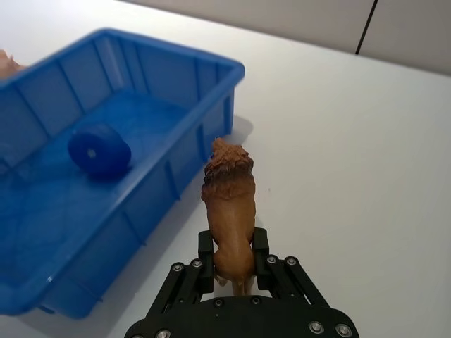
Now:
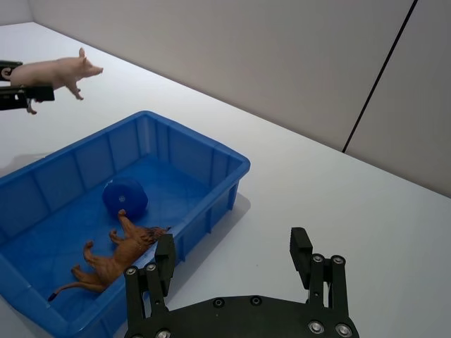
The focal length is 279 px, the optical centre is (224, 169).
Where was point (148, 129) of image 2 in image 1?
[114, 55]
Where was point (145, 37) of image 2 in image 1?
out of view
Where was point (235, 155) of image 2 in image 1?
[223, 61]
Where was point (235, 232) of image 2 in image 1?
hidden
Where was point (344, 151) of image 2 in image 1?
[357, 52]
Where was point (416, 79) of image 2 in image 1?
out of view
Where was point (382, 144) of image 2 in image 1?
[405, 33]
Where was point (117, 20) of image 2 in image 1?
out of view
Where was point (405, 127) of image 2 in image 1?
out of view
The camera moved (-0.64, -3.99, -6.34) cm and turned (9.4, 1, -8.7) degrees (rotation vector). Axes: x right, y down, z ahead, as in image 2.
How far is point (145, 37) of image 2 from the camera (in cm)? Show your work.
In image 1: out of view, so can't triangulate
Estimated depth: about 62.6 cm
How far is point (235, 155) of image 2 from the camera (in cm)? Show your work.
In image 1: (223, 61)
Lens distortion: small
Without the rotation = (223, 61) rotated by (-9.4, -1, 8.7) degrees = (231, 111)
Parallax in y = 111 - 155 = -44 px
Pixels from centre = 111 - 169 = -58 px
Depth = (focal length * move down - pixels from centre * move ahead) / parallax = (279 * (-3.99) - (-58) * (-6.34)) / (-44) = (-1113.21 - 367.72) / (-44) = -1480.93 / (-44) = 33.7 cm
